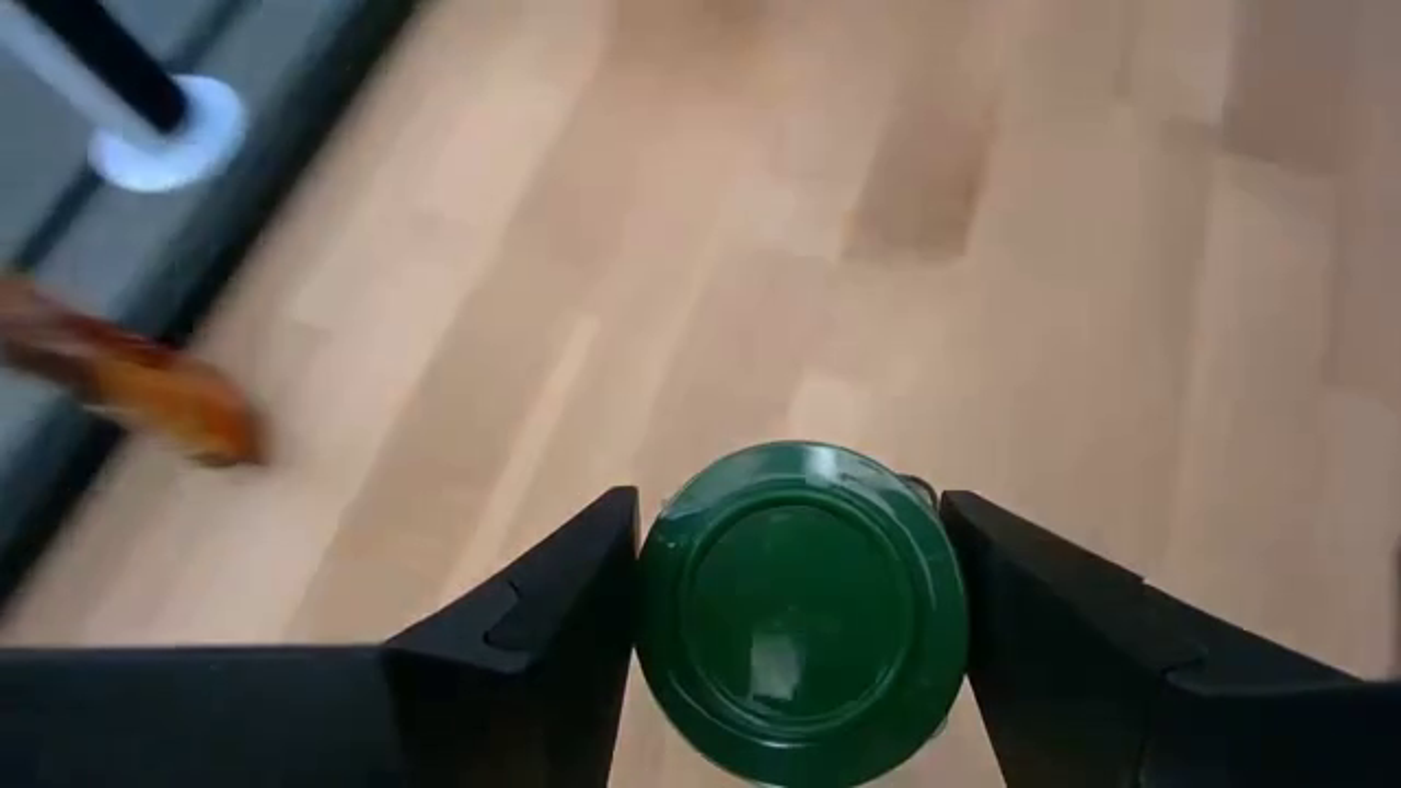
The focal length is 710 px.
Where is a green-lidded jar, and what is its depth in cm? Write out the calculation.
Pixel: (804, 611)
Edge pixels: (642, 615), (966, 615)
Apparent span = 966 - 642 = 324 px
True span: about 4.1 cm
Depth = focal length * true span / apparent span = 710 * 4.1 / 324 = 9.0 cm
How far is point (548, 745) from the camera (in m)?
0.066
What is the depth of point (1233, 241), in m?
0.288
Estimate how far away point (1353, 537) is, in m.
0.244
